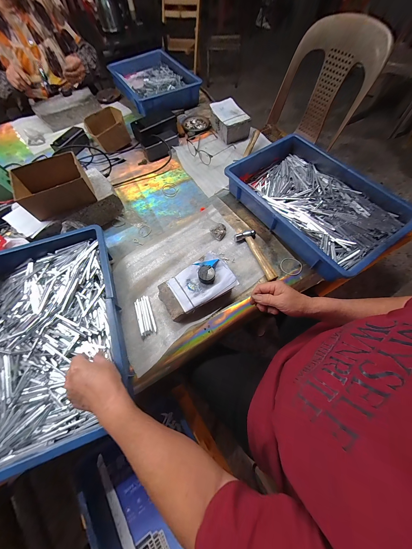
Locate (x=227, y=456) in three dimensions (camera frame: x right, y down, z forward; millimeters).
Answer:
(76, 656, 690)

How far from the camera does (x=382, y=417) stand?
0.17 m

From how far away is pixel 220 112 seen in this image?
66.8 centimetres

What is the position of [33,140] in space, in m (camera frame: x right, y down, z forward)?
(-0.649, -0.503, 0.718)

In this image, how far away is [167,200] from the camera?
1.970 feet

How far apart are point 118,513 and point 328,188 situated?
39.74 inches

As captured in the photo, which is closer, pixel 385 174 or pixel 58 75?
pixel 58 75

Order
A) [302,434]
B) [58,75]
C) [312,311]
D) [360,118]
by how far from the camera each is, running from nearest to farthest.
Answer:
1. [302,434]
2. [312,311]
3. [58,75]
4. [360,118]

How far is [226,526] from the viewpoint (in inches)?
7.45

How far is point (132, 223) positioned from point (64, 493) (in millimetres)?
994

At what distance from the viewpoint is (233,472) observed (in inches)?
26.12

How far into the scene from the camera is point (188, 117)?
2.514 ft

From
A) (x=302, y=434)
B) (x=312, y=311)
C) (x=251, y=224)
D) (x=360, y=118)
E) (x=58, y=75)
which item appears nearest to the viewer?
(x=302, y=434)

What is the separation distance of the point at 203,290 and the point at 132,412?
0.802ft

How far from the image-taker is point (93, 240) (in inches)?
18.99

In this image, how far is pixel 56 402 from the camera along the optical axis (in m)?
0.35

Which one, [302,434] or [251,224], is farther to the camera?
[251,224]

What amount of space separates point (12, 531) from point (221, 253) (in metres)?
0.84

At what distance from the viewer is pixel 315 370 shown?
26.7cm

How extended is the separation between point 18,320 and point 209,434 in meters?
0.73

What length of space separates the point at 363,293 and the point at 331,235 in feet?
2.42

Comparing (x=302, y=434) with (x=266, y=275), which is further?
(x=266, y=275)

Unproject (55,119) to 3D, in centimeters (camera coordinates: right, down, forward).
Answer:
(-57.2, -58.7, 72.6)
